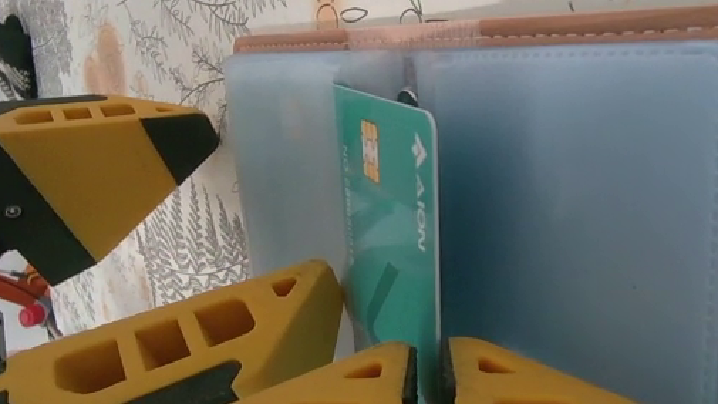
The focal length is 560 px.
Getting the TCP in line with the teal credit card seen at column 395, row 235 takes 6 mm left and 17 mm up.
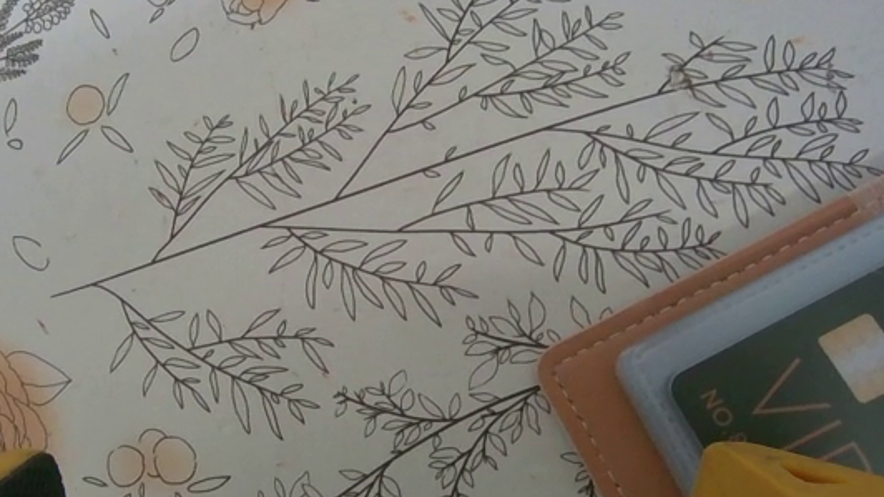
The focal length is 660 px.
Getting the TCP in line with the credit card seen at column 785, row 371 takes 62 mm right and 11 mm up.
